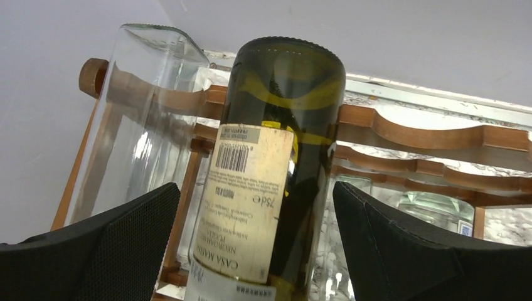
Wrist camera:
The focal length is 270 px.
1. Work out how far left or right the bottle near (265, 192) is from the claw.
Right 0.2 inches
